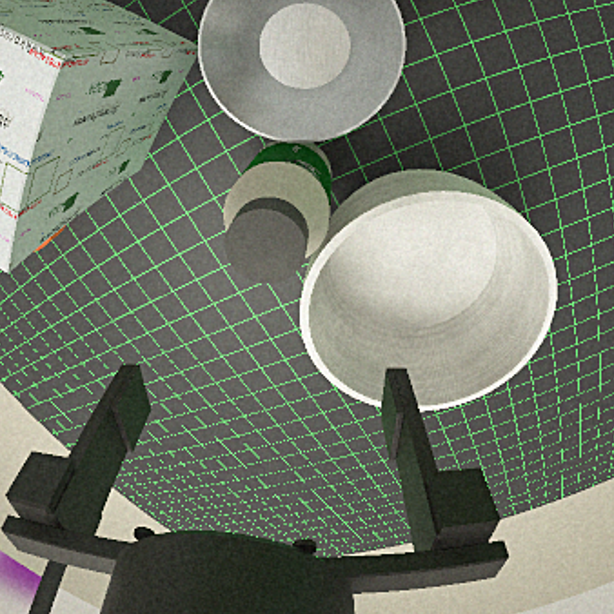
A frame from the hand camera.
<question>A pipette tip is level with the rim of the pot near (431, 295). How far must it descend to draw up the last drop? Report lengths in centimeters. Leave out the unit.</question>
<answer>6.2</answer>
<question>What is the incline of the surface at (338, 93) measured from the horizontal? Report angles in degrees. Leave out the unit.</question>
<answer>50</answer>
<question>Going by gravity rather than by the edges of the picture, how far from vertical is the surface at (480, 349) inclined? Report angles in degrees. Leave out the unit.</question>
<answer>6</answer>
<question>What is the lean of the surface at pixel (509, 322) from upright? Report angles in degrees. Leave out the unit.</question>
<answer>6</answer>
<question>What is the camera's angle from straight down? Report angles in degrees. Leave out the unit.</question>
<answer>34</answer>
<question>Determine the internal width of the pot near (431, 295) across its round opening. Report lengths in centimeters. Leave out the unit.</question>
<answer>11.9</answer>
